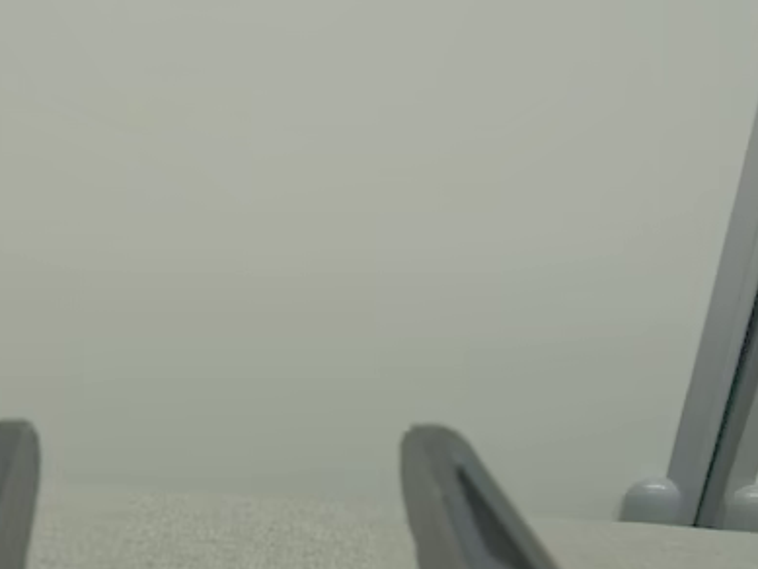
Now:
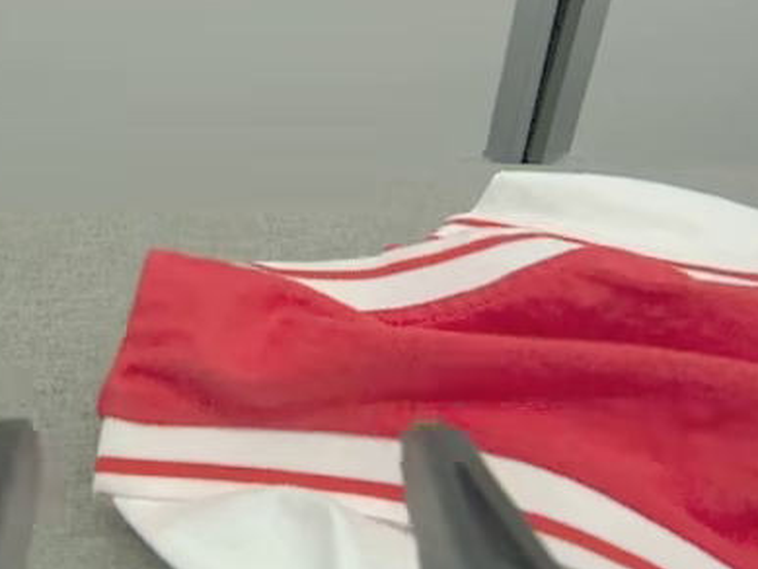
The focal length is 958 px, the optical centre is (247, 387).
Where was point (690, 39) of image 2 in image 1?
out of view
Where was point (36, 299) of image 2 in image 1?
out of view
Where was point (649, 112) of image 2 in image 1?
out of view
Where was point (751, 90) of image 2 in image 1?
out of view
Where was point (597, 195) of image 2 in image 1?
out of view
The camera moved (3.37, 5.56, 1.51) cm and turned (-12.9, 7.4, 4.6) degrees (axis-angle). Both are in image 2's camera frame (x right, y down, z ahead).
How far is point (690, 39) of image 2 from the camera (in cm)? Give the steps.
In image 1: out of view, so can't triangulate
Estimated depth ≈ 66.4 cm
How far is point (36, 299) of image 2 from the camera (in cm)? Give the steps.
In image 1: out of view, so can't triangulate
Estimated depth ≈ 29.3 cm
